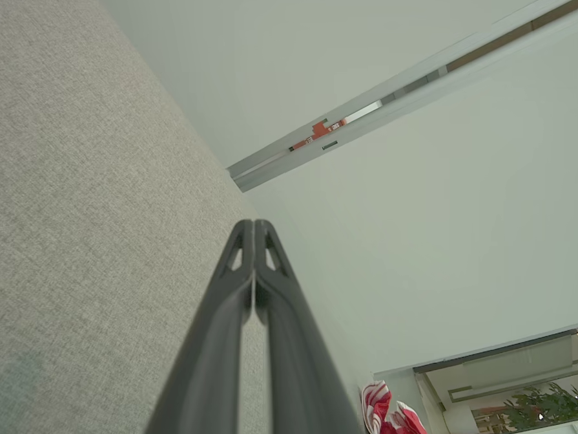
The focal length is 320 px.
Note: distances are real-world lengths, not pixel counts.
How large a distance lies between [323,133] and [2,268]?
2.178 ft

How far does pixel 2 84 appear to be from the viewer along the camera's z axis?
16.2 centimetres

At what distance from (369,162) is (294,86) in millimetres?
250

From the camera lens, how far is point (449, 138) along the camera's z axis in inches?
28.90

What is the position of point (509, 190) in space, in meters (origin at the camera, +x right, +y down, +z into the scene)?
(0.523, -0.064, 0.814)

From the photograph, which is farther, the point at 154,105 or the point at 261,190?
the point at 261,190

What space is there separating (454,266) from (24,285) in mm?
1020

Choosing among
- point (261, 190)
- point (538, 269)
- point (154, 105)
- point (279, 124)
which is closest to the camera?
point (154, 105)

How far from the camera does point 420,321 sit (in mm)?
1099

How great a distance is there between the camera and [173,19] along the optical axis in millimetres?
570

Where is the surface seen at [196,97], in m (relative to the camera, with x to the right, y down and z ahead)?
(-0.201, -0.262, 0.660)

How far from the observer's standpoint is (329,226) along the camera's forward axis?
86.6cm

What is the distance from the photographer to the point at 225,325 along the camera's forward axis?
6.4cm

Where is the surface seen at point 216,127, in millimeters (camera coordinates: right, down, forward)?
(-166, -207, 703)

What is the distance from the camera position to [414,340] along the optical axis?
1.16 metres

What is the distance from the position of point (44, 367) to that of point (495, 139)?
0.86 m

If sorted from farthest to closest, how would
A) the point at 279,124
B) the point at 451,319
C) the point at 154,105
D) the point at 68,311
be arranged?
the point at 451,319 → the point at 279,124 → the point at 154,105 → the point at 68,311

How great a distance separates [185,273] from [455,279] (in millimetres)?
937

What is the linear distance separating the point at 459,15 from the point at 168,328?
27.87 inches

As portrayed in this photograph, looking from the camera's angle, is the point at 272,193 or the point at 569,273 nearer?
the point at 272,193

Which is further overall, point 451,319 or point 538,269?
point 451,319

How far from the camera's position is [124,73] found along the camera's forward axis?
290 millimetres

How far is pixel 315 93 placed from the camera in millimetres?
669
